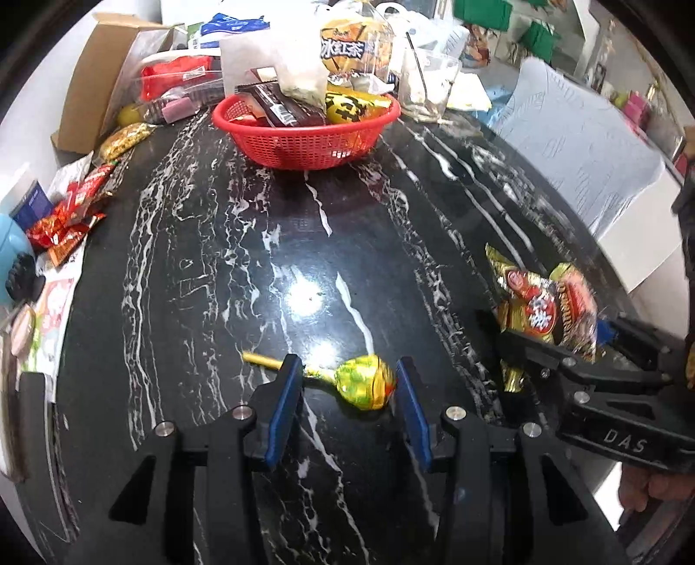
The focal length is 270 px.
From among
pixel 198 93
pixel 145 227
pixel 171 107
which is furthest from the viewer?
pixel 198 93

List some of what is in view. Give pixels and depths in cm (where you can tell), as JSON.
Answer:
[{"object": "round red plastic mesh basket", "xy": [304, 144]}, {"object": "yellow stick", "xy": [363, 385], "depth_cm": 10.7}, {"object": "black white-veined marble table", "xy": [209, 270], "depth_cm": 16.4}]

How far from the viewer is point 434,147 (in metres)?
0.278

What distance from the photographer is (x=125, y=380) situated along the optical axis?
0.388 ft

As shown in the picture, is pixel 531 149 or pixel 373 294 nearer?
pixel 373 294

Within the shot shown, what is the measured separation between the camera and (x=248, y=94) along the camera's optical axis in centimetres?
17.9

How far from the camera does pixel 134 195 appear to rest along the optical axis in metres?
0.203

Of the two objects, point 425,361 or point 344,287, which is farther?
point 344,287

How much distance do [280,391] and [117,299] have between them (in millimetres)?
158

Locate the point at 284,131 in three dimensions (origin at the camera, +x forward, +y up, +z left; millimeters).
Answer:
(158, 113, 43)

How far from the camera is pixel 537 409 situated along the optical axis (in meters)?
0.131

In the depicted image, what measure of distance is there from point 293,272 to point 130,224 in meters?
0.176

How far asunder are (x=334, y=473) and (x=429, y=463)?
2.85 inches

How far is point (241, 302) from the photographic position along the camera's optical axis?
0.507ft

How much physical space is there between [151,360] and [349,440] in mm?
126

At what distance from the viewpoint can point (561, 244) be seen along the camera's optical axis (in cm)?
21.6

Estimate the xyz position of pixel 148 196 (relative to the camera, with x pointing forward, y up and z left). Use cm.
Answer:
(20.1, 9.8, 19.9)

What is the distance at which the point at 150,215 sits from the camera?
188 millimetres
